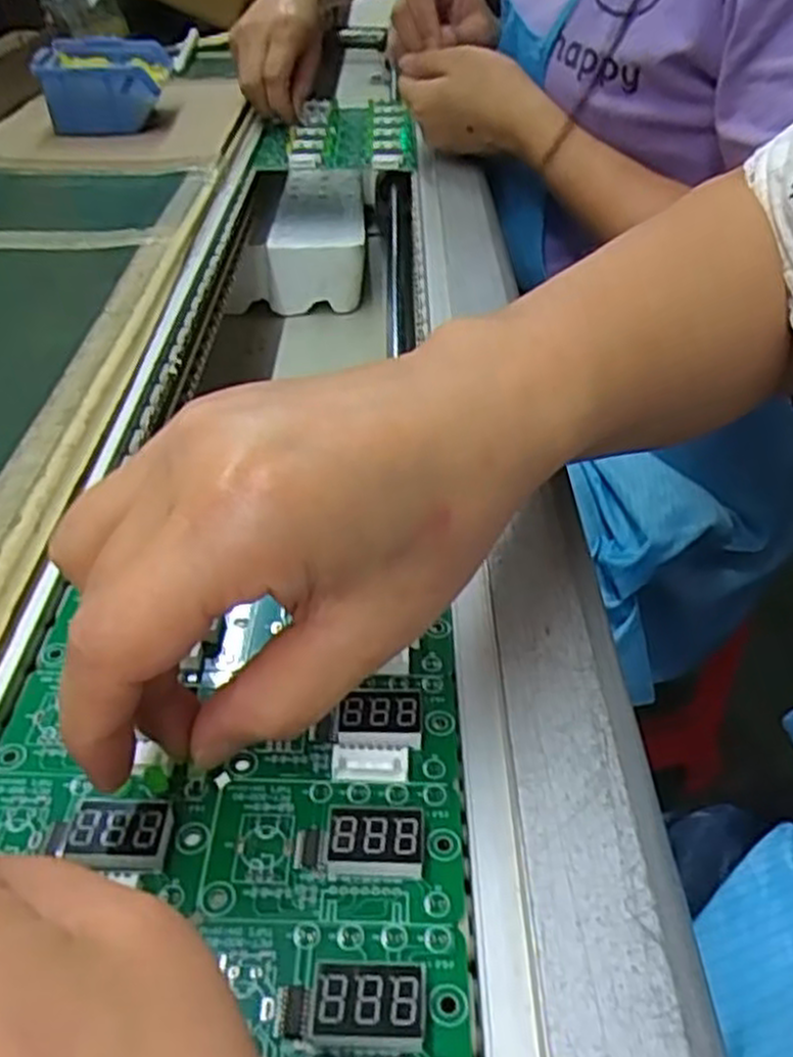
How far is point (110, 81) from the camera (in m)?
0.672
